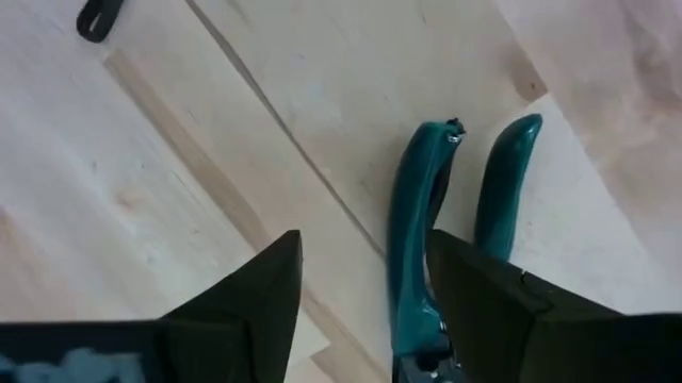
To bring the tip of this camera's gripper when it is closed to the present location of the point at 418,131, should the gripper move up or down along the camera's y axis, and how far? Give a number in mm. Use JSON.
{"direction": "up", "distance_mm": 40}

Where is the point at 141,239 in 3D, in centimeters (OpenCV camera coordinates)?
(-9.1, 2.3, 15.8)

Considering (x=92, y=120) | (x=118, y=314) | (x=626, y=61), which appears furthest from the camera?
(x=118, y=314)

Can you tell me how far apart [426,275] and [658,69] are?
112mm

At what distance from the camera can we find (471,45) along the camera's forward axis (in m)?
0.123

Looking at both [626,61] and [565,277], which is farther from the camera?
[565,277]

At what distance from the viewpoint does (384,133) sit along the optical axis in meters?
0.134

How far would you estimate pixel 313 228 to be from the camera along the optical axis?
0.147 meters

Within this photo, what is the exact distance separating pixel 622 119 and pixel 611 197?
0.100ft

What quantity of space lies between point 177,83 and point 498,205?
13.3 centimetres

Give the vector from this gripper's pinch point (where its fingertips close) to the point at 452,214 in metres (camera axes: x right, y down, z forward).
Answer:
(0.035, -0.008, 0.030)

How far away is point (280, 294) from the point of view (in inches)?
3.02

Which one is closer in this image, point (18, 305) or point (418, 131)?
point (418, 131)

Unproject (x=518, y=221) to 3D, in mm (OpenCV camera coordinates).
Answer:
(74, 14, 143)

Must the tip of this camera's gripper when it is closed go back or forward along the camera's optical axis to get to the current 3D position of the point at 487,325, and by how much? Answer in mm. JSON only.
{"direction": "back", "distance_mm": 35}

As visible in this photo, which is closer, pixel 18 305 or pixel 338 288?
pixel 338 288

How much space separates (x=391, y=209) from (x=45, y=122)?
0.152 meters

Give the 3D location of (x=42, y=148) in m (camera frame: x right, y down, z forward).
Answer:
(-0.131, -0.018, 0.151)

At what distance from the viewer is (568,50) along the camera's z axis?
0.405 feet

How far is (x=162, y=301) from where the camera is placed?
0.165 m

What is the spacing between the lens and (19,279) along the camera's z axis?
0.560 feet

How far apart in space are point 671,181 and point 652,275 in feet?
0.131

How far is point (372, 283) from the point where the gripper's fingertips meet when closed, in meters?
0.048

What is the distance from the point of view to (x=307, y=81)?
0.132 meters

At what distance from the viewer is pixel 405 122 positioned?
0.434 feet

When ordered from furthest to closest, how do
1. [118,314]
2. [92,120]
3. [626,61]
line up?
[118,314] > [92,120] > [626,61]

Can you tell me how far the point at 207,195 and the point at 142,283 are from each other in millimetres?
58
